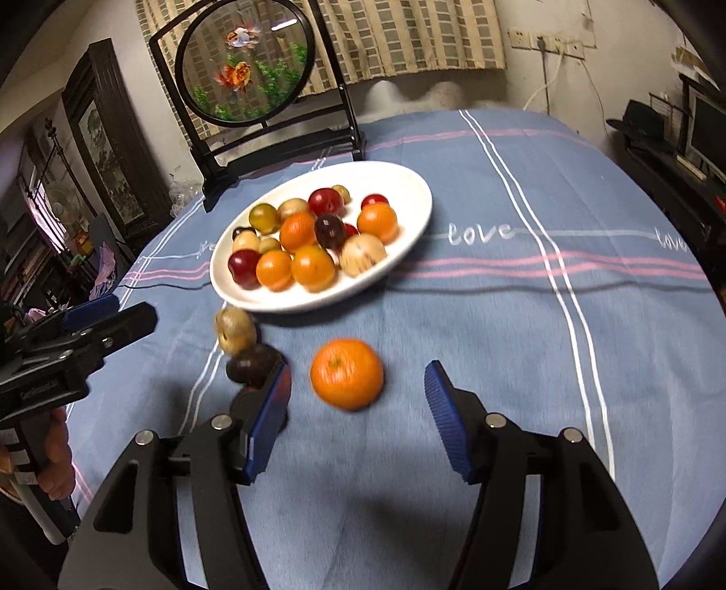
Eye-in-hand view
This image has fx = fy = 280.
Operator: To slide the orange located at (346, 380) away from the tan fruit located at (235, 328), which way should I push it, left or right, from the camera's view?
Robot: Right
Operator: An arm moving in from the image's right side grabs the first object it reaches horizontally. Which is it, the tan fruit located at (235, 328) or the orange located at (346, 380)?
Robot: The orange
